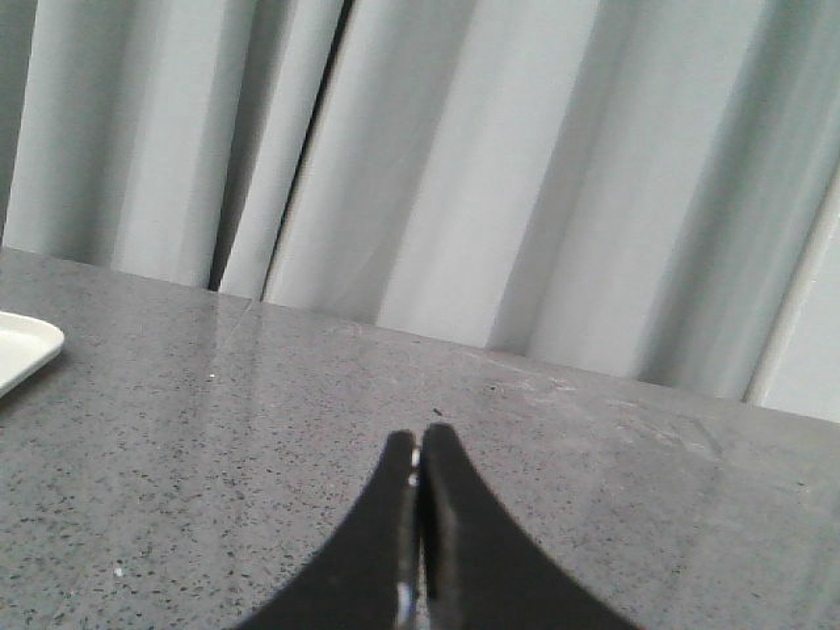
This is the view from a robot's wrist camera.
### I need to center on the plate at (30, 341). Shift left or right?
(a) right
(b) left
b

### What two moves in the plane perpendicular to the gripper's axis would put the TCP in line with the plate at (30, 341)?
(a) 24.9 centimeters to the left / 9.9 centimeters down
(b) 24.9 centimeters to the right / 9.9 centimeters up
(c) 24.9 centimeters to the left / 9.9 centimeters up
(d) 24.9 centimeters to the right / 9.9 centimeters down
a

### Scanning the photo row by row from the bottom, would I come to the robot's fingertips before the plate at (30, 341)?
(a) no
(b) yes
b

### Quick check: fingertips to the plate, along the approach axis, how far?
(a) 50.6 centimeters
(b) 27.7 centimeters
b

